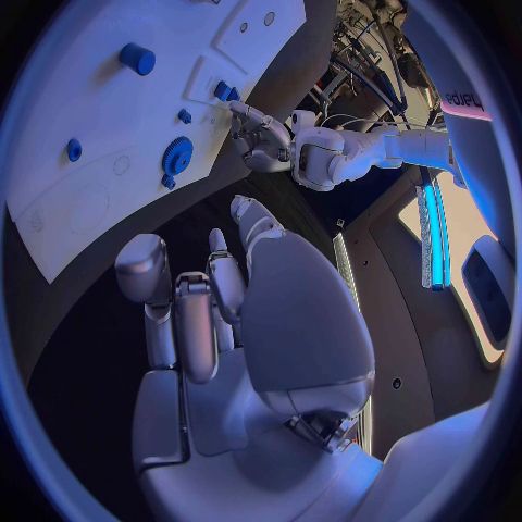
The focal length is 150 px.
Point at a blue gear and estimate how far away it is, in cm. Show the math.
Location: (176, 158)
Endpoints: (168, 174), (186, 138)
Size in pixels = √((186 − 168)² + (174 − 138)²) = 40 px
Actual size ≈ 5.8 cm
Depth = focal length × actual size / size in pixels = 150 × 5.8 / 40 = 21.8 cm
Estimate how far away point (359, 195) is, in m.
2.424
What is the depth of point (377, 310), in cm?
131.8
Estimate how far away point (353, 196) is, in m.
2.487
